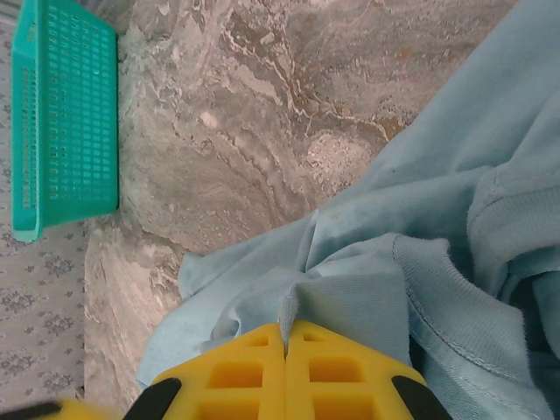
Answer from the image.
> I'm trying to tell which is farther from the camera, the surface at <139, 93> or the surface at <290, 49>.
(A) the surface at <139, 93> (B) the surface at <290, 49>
(A)
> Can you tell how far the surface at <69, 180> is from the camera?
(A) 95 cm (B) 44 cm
(B)
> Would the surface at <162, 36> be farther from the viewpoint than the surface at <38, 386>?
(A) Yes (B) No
(B)
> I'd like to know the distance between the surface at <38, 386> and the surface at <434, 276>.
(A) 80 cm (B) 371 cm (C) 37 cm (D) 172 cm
(A)
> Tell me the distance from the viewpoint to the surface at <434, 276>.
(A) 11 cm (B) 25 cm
(A)
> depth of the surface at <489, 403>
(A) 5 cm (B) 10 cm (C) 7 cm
(B)
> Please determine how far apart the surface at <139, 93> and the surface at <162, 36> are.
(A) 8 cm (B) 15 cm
(A)
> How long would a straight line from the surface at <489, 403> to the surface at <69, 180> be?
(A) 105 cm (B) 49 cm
(B)
